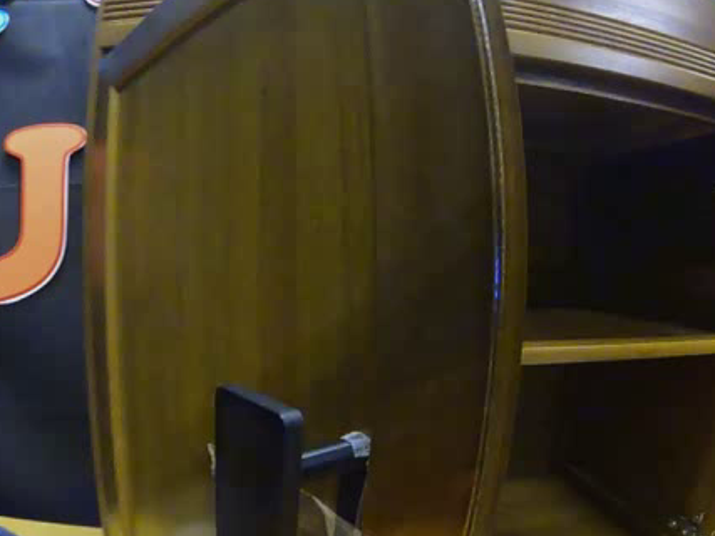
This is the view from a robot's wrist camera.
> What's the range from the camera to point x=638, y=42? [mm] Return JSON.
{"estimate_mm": 347}
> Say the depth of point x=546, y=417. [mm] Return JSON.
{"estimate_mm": 691}
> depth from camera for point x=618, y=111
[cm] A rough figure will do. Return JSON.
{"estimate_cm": 39}
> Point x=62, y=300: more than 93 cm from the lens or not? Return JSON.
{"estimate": false}
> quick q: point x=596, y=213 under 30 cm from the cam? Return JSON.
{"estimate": false}
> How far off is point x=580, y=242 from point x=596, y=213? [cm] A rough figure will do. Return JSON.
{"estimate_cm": 5}
